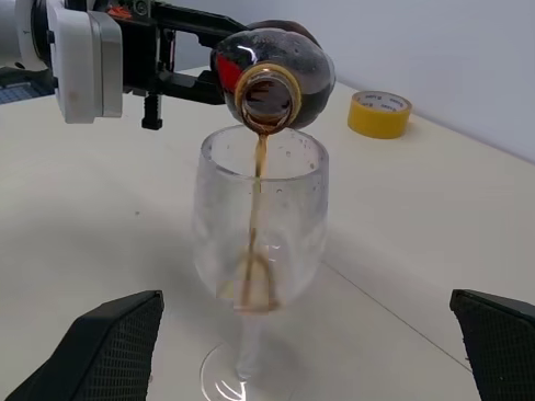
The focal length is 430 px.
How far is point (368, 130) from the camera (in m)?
0.64
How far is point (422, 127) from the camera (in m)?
0.69
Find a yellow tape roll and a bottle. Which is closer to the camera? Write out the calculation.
Yellow tape roll: at (378, 114), depth ≈ 62.6 cm
Bottle: at (274, 68), depth ≈ 17.9 cm
Comparison: 17.9 < 62.6
Closer to the camera: bottle
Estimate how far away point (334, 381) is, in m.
0.31
